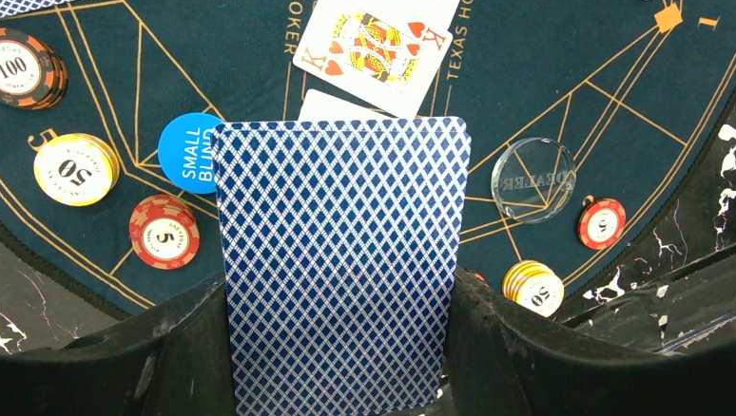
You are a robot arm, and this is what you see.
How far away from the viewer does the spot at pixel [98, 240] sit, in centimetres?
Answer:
25.4 cm
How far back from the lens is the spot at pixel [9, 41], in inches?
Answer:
8.2 in
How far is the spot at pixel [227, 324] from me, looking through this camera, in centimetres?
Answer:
10.8 cm
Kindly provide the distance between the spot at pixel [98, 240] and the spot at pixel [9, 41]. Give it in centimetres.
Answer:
12.0 cm
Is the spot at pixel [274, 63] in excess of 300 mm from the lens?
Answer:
No
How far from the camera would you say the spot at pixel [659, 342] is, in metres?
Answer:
0.389 m
